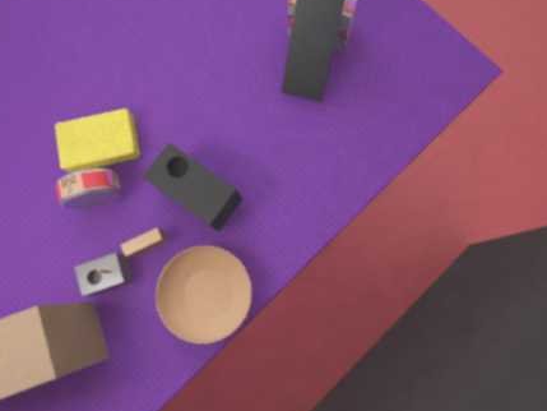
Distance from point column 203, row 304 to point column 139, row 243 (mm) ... 131
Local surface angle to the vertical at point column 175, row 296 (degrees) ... 55
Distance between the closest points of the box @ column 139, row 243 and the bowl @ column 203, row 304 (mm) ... 33
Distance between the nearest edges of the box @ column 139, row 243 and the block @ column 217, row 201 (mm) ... 47
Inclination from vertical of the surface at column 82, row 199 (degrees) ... 2
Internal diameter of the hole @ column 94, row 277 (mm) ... 22
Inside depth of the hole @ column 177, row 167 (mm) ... 20
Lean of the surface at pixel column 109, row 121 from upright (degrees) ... 90
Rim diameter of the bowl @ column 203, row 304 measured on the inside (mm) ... 135
